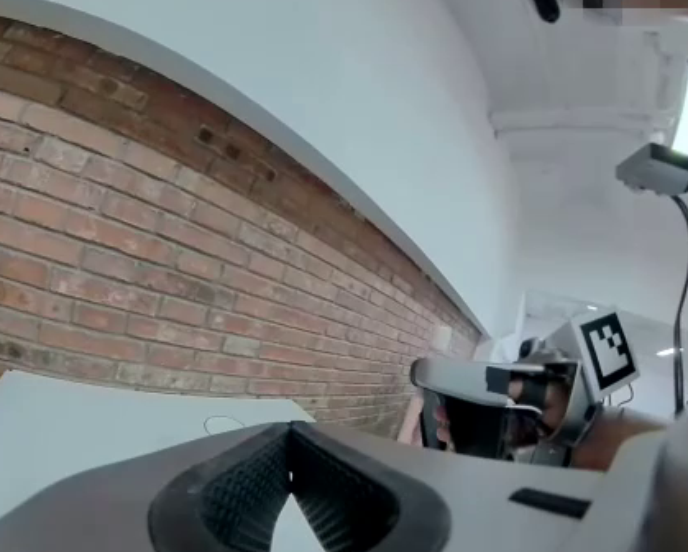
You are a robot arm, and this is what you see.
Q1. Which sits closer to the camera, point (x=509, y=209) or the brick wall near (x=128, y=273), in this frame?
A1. the brick wall near (x=128, y=273)

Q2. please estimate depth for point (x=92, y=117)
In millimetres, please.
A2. 296 millimeters

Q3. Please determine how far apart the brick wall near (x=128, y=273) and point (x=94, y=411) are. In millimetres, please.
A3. 292 millimeters

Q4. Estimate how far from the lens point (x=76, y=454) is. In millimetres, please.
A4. 173 millimeters

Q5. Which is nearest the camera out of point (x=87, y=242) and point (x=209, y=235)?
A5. point (x=87, y=242)

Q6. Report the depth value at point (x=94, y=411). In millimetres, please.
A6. 271 millimeters

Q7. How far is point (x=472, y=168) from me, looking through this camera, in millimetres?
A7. 1364 millimeters

